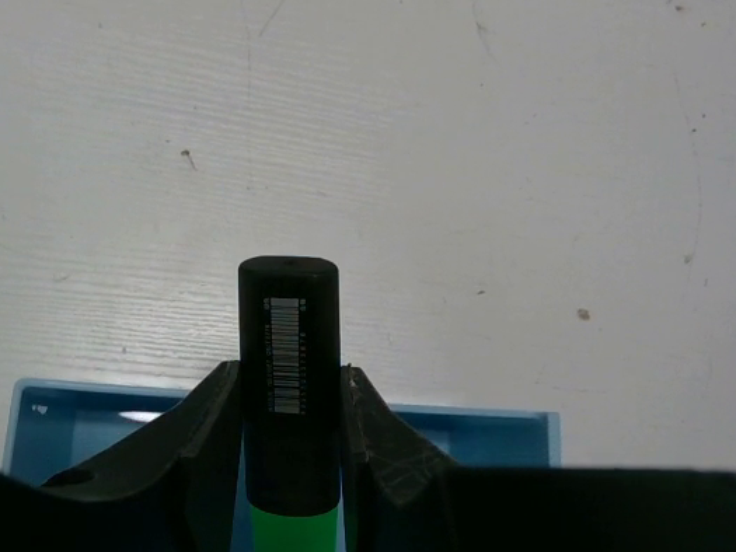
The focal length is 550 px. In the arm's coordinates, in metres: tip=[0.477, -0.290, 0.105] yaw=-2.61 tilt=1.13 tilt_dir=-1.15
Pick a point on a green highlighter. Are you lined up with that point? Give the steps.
Green highlighter: at (289, 332)
Going straight down, the gripper lands at: (292, 378)
Error right in the image ≈ -0.004 m
Error up in the image ≈ 0.008 m
Image right, in the arm's axes = (cos(yaw), sin(yaw)) = (cos(-2.61), sin(-2.61)) = (-0.862, -0.507)
Image up, in the arm's axes = (-sin(yaw), cos(yaw)) = (0.507, -0.862)
Move = error right * image right + error up * image up = -0.004 * (-0.862, -0.507) + 0.008 * (0.507, -0.862) = (0.008, -0.005) m
New position = tip + move = (0.477, -0.290) + (0.008, -0.005) = (0.485, -0.295) m
Distance to move = sqrt(0.008^2 + (-0.005)^2) = 0.009 m
Lined up (within 0.02 m)? 0.009 < 0.02, so yes
